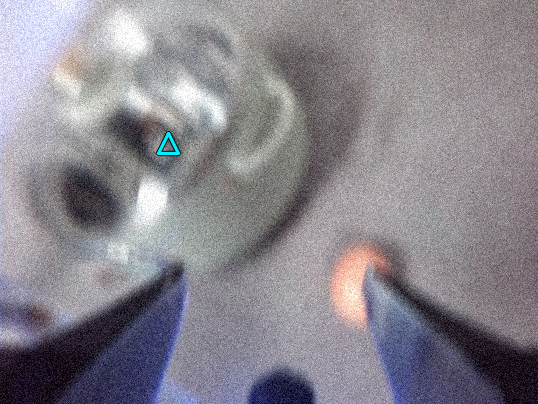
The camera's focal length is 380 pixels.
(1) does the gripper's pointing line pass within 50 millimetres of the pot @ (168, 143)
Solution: nope
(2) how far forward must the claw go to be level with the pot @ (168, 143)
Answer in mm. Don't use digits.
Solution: two hundred ninety-four millimetres
